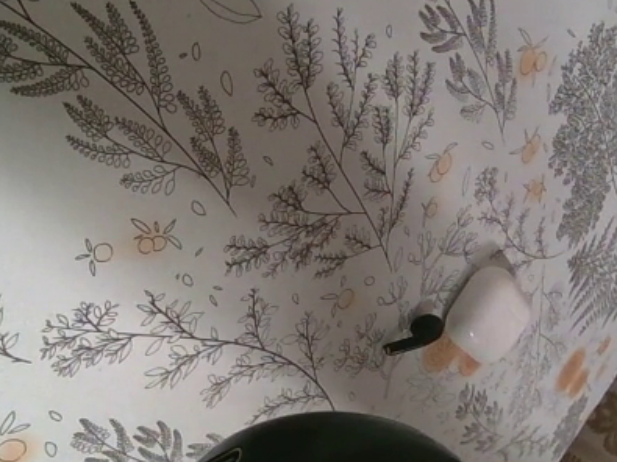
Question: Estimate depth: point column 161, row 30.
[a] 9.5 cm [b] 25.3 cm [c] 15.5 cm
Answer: [c] 15.5 cm

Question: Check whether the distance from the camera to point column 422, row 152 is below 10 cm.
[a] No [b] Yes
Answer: [a] No

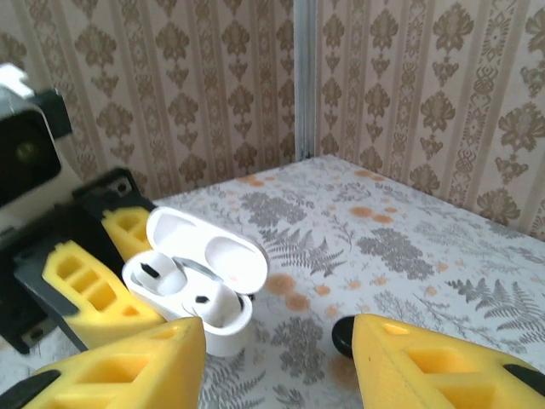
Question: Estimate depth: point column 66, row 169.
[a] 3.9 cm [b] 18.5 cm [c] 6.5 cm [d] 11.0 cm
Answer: [b] 18.5 cm

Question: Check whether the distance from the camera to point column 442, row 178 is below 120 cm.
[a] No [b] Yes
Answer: [b] Yes

